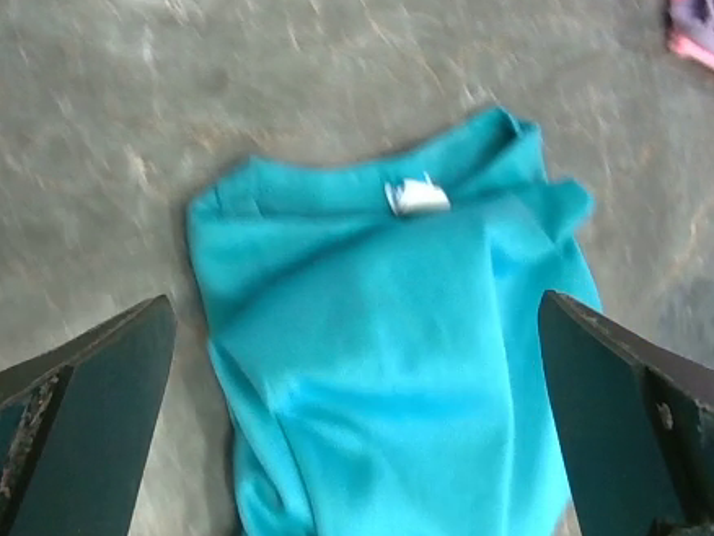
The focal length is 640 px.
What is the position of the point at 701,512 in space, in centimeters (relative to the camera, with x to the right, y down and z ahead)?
(4.2, 3.0, 7.9)

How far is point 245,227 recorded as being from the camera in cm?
22.5

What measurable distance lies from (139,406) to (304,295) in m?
0.10

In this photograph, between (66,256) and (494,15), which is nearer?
(66,256)

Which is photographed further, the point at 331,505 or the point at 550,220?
the point at 550,220

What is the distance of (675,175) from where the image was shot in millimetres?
509

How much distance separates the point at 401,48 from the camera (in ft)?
0.96

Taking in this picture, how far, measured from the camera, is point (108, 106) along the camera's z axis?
20.3cm

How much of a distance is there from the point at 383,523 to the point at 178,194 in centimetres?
13.8

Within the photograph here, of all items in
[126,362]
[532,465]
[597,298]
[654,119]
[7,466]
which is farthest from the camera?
[654,119]

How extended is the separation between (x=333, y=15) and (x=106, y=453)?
0.21 m

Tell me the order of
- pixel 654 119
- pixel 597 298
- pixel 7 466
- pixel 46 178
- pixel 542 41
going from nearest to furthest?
pixel 7 466 → pixel 46 178 → pixel 597 298 → pixel 542 41 → pixel 654 119

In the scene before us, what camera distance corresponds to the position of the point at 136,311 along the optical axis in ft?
0.42

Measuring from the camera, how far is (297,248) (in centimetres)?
23.7

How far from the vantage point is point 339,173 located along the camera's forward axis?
265 mm

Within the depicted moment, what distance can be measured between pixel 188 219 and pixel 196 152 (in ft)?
0.08

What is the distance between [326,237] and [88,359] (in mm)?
148

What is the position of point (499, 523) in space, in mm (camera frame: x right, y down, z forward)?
(58, 104, 265)

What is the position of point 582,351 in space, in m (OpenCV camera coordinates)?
(0.042, 0.015, 0.119)

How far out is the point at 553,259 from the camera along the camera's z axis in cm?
32.2

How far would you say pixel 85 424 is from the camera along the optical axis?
103 millimetres

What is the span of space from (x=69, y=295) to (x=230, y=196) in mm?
63

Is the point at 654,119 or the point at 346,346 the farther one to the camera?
the point at 654,119
